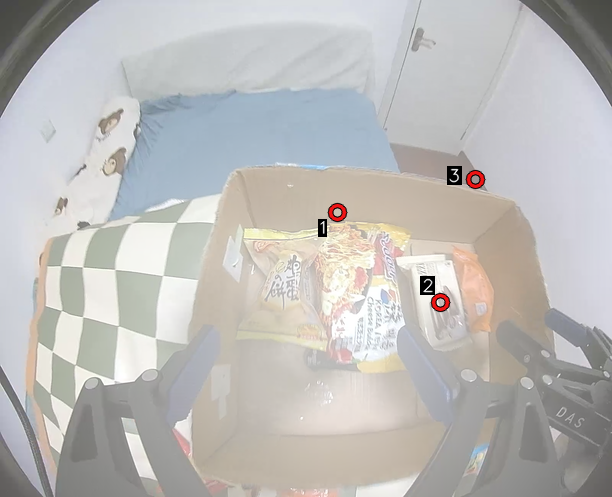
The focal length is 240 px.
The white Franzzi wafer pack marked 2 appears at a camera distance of 22.4 centimeters.
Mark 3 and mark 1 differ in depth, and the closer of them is mark 1.
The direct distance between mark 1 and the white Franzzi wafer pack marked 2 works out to 15.0 centimeters.
